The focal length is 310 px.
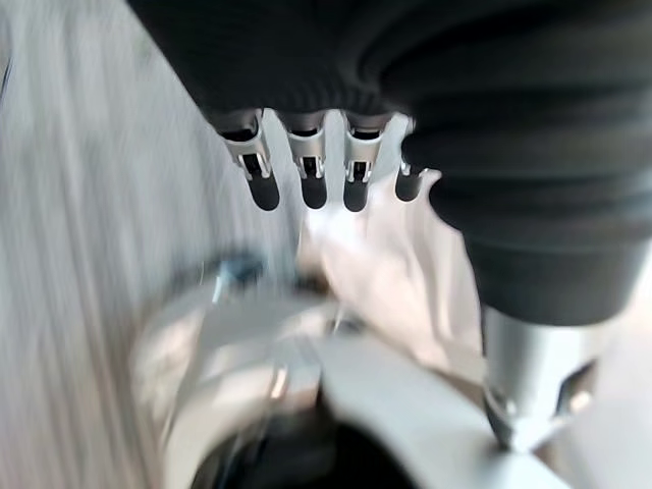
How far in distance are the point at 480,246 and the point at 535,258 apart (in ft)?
0.034

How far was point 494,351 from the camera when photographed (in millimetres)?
83

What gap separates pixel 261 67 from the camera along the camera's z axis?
0.072 meters

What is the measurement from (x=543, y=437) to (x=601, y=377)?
0.402 meters

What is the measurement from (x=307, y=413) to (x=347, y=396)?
3.1 centimetres

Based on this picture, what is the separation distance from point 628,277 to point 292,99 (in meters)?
0.084

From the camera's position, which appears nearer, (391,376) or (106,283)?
(391,376)

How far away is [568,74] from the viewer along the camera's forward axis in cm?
4.4

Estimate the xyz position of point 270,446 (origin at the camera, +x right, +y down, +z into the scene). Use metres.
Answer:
(-0.040, 0.121, 0.195)

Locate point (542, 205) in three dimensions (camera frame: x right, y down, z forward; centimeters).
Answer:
(3.7, -0.9, 5.6)

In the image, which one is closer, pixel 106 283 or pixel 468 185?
pixel 468 185

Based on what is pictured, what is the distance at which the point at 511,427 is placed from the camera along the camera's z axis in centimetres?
9.2

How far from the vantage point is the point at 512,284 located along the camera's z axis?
69 millimetres

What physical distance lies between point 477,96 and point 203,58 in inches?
2.41

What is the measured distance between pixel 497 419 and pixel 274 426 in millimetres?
157

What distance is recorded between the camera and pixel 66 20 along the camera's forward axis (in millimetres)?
581

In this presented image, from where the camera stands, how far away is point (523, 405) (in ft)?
0.282

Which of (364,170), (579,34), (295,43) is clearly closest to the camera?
(579,34)

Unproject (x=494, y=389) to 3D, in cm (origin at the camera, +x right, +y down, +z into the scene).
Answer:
(4.6, 3.9, 9.0)

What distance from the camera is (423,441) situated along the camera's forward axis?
15.2 cm

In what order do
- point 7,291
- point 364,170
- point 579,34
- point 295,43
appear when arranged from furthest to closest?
point 7,291
point 364,170
point 295,43
point 579,34

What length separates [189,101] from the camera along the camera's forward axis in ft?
1.955

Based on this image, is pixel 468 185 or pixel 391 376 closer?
pixel 468 185
